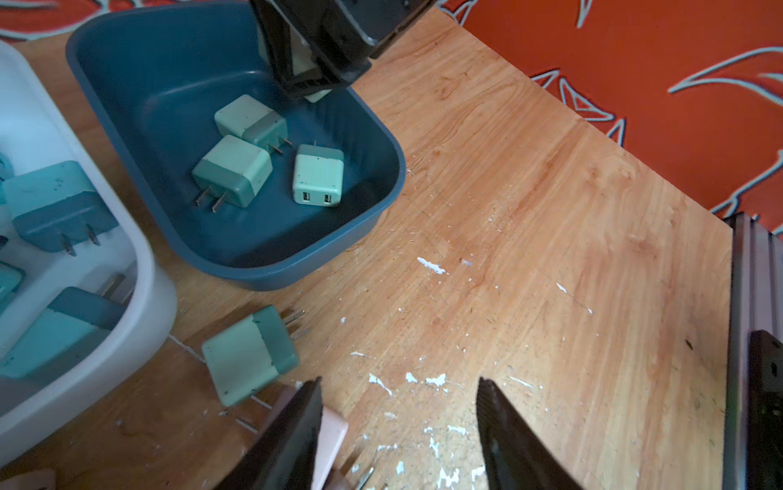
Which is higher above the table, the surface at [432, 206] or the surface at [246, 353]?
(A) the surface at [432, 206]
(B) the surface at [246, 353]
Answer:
B
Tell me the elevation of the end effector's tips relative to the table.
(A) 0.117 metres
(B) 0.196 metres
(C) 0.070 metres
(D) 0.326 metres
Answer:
A
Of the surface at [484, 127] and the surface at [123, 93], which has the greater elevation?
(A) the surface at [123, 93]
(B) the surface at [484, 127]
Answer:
A
